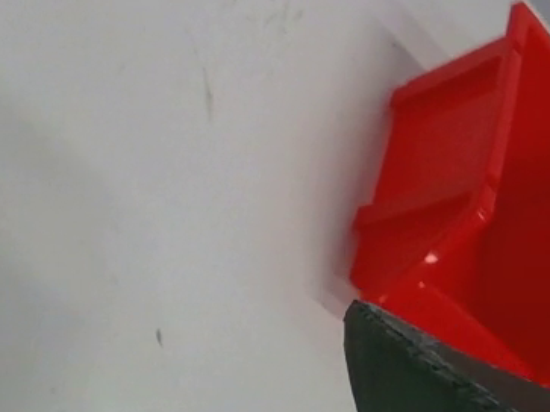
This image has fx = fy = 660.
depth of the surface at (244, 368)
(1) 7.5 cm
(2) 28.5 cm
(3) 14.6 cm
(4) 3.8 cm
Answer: 2
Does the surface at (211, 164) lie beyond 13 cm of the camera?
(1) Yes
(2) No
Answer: 1
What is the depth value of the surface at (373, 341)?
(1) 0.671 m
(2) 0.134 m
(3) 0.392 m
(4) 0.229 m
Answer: 2
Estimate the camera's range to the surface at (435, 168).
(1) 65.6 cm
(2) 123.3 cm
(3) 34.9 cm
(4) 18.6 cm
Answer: 3
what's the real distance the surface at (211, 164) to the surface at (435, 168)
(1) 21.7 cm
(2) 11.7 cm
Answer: 2
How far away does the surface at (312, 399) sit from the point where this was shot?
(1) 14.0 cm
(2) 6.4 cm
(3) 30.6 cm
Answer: 3
